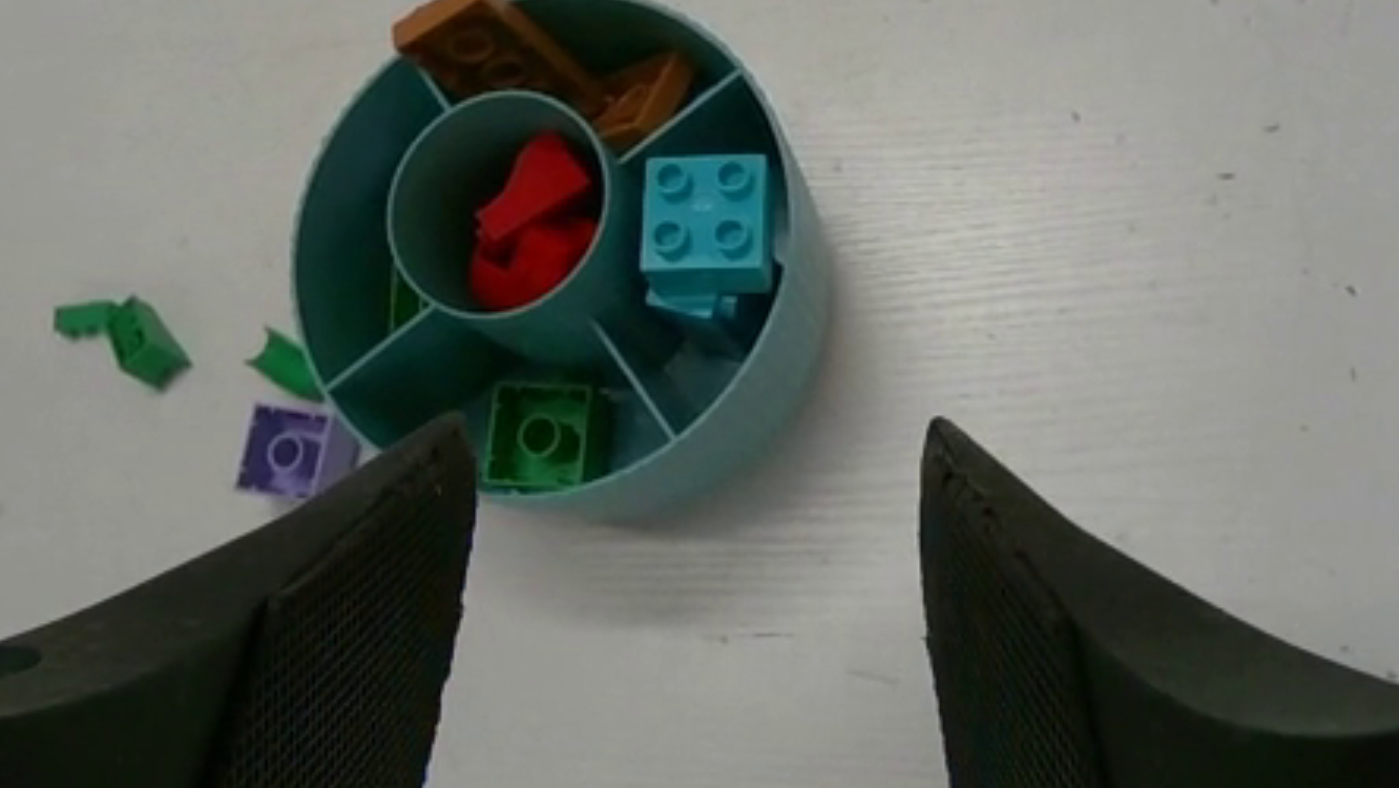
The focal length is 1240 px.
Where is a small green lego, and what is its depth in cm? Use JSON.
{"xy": [549, 427], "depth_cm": 38.6}
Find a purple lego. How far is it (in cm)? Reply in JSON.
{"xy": [297, 449], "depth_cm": 43.1}
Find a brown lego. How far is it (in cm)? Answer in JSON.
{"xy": [467, 39], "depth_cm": 36.0}
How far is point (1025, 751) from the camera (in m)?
0.091
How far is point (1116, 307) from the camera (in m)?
0.397
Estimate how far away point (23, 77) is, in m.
0.519
